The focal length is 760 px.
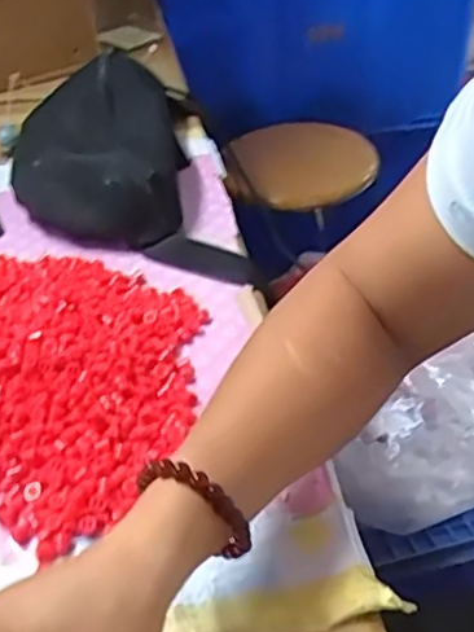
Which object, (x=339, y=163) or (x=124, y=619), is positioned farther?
(x=339, y=163)

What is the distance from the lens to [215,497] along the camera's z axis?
29.9cm

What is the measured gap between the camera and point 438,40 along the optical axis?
1735mm

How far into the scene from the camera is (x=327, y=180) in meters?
1.585

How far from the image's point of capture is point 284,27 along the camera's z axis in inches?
58.94

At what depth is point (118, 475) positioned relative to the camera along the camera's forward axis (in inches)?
16.33

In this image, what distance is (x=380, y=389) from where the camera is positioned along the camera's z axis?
1.256ft

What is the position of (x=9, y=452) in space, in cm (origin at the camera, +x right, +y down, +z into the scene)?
(-13.4, 8.1, 43.6)

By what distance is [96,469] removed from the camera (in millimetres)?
414

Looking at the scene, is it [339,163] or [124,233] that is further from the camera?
[339,163]

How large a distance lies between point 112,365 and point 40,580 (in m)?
0.222

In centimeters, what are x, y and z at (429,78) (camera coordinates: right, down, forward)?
(42.4, -52.6, 175.0)

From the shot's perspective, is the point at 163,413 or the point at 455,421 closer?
the point at 163,413

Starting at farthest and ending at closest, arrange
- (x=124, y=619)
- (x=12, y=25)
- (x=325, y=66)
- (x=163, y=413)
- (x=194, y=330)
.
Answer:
(x=325, y=66) > (x=12, y=25) > (x=194, y=330) > (x=163, y=413) > (x=124, y=619)

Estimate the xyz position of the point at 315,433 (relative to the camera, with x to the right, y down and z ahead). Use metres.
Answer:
(0.036, 0.054, 0.351)

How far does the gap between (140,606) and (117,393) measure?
213 mm

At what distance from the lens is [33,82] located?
97.1cm

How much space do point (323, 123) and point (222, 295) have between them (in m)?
1.148

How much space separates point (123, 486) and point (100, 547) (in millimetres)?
138

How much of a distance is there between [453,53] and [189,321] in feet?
4.780

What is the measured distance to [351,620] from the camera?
0.346 m

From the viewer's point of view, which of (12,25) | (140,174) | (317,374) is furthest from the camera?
(12,25)

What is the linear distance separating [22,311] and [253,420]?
0.815 ft
